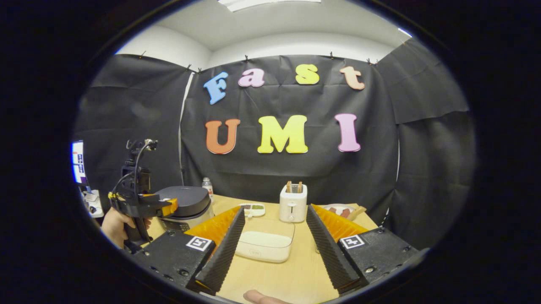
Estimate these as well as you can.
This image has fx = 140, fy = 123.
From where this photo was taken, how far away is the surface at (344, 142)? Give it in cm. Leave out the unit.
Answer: 85.1
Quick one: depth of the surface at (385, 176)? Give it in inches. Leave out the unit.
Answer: 29.9
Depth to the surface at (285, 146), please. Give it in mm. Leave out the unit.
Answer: 940
